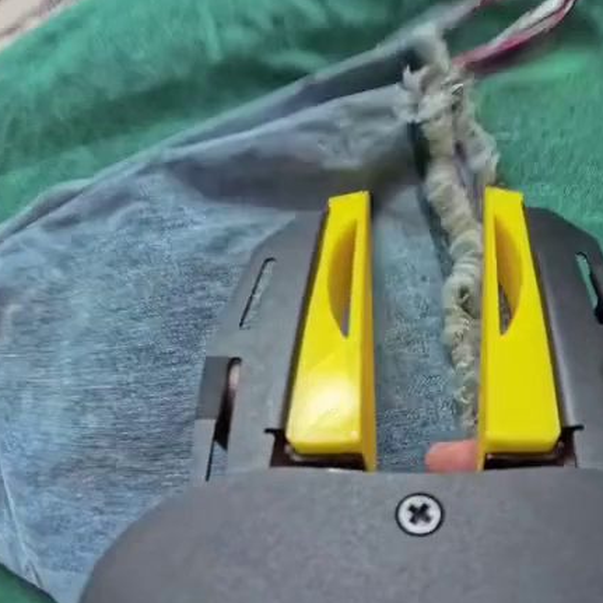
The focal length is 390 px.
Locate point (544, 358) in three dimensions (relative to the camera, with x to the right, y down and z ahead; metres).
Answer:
(0.045, 0.013, 0.065)

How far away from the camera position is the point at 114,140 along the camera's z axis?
28.1 cm

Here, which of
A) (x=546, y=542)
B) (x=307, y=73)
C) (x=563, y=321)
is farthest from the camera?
(x=307, y=73)

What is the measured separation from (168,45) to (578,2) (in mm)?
309

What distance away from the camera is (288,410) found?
7.4 cm

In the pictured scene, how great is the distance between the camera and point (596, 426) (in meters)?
0.054

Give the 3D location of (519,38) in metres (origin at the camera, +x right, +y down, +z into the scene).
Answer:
(0.126, -0.161, 0.177)

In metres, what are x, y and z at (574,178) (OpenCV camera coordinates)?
(0.136, -0.060, 0.158)

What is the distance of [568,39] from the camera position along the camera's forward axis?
16.9 centimetres

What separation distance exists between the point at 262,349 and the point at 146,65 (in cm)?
29.2

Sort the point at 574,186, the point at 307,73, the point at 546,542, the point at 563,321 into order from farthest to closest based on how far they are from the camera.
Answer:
the point at 307,73, the point at 574,186, the point at 563,321, the point at 546,542

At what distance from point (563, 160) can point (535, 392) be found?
0.535 feet

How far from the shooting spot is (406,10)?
0.204 m

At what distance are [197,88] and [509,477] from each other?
0.953ft

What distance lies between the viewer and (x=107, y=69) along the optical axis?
0.288m

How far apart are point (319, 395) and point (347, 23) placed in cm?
24.7

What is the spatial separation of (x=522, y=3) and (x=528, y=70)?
54mm

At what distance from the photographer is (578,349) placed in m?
0.064

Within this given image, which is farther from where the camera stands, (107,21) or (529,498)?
(107,21)

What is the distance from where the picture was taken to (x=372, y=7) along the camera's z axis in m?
0.212

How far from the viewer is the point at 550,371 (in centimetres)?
6.4

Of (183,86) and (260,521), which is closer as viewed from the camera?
(260,521)

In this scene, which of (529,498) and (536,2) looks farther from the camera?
(536,2)
